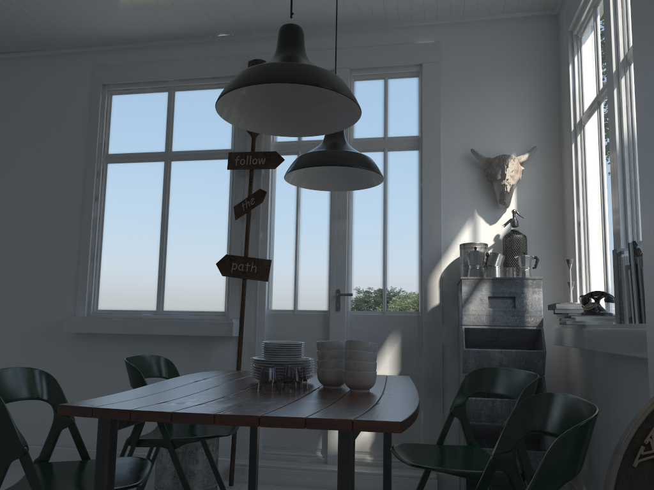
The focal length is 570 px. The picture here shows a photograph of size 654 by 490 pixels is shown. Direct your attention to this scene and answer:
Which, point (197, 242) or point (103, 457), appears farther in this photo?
point (197, 242)

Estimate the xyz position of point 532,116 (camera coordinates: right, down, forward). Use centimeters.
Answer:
(159, -107, 438)

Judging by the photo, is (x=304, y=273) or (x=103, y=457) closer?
(x=103, y=457)

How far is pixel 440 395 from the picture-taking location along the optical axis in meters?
4.23

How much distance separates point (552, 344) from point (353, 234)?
5.60 feet

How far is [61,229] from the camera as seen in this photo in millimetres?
5008

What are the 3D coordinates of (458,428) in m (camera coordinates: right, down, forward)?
(0.98, 1.28, 4.19)

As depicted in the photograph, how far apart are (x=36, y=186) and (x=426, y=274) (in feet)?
11.6

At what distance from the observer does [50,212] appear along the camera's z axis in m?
5.05

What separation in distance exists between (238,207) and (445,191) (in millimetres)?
1662

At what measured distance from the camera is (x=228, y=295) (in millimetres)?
4669

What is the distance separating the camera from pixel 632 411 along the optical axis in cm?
280

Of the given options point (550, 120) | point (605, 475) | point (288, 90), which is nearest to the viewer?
point (288, 90)

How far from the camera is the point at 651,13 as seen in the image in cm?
208

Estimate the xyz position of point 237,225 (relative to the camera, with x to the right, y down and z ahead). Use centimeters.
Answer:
(-74, -25, 469)

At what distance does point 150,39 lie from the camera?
5.00m

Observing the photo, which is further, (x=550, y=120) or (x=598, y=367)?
(x=550, y=120)

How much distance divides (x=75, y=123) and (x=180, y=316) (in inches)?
80.2

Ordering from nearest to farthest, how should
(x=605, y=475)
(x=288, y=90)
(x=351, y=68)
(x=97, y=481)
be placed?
(x=97, y=481) < (x=288, y=90) < (x=605, y=475) < (x=351, y=68)

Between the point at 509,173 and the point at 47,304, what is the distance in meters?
4.00

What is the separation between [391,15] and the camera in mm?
4547

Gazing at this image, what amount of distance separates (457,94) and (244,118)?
2.36m

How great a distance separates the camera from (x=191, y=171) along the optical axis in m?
4.91
